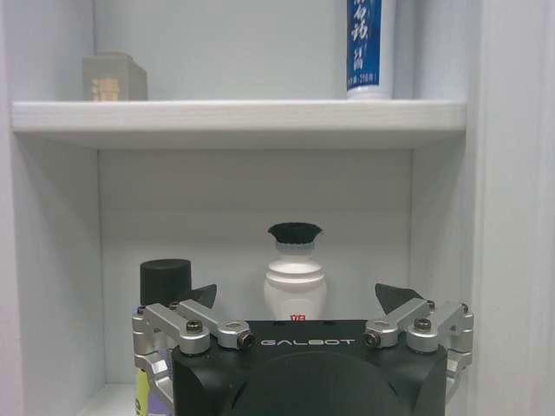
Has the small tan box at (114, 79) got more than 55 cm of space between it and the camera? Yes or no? No
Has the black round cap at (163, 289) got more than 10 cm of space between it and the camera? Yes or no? Yes
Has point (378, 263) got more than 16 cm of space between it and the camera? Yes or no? Yes
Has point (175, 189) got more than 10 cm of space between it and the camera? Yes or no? Yes
